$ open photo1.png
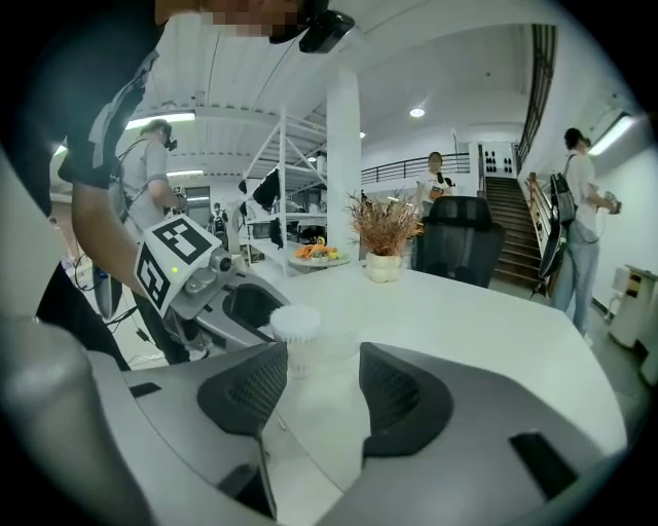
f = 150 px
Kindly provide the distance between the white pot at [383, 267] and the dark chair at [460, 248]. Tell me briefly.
It's about 0.616 metres.
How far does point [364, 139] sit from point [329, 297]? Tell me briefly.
They're about 8.177 metres apart.
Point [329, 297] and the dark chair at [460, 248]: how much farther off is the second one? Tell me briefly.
I'd say 0.295 metres.
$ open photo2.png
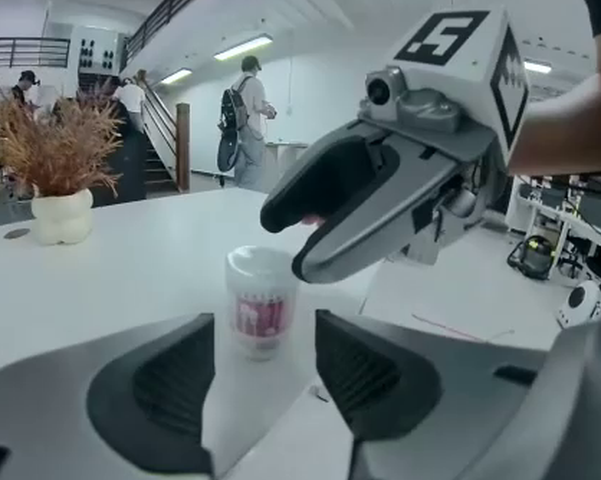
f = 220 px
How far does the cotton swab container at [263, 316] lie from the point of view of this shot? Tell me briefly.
It's roughly 0.163 metres from the lens.
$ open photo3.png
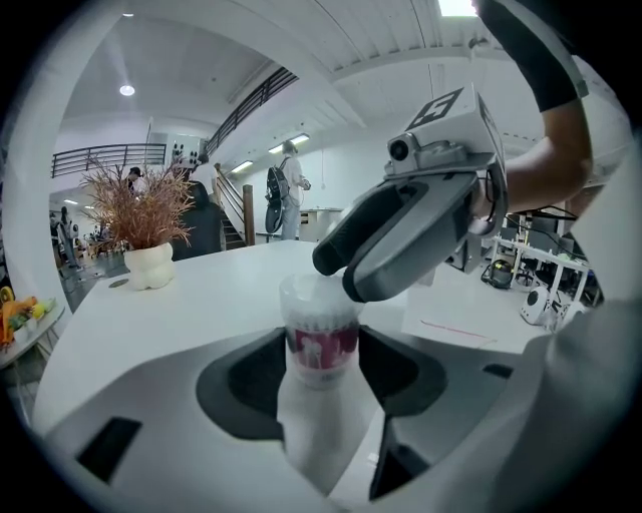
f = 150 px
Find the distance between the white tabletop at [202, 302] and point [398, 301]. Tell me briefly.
About 0.333 metres, straight-line.
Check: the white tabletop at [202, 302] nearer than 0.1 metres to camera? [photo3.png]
no
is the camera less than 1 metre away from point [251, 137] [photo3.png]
no
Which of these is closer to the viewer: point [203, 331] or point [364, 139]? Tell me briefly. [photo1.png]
Point [203, 331], it seems.
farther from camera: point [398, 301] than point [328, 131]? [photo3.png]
no
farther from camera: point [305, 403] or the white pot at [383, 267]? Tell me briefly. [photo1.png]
The farther one is the white pot at [383, 267].
